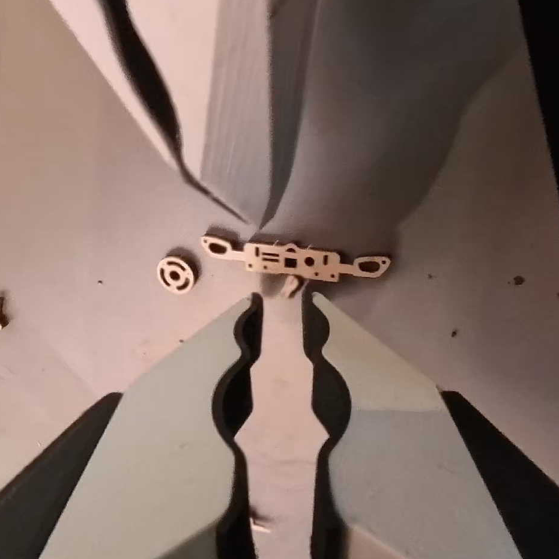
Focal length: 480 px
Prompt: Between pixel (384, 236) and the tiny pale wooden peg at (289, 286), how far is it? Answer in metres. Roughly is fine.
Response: roughly 0.03 m

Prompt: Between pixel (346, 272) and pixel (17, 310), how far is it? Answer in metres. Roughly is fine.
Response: roughly 0.13 m

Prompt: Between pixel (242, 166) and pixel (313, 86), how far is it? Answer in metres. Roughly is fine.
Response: roughly 0.05 m

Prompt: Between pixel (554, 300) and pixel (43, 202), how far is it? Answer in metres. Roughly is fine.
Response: roughly 0.16 m

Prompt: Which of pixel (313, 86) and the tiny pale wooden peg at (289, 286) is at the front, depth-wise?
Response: Pixel (313, 86) is nearer.

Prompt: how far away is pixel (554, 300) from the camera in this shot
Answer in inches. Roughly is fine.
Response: Roughly 5 in.

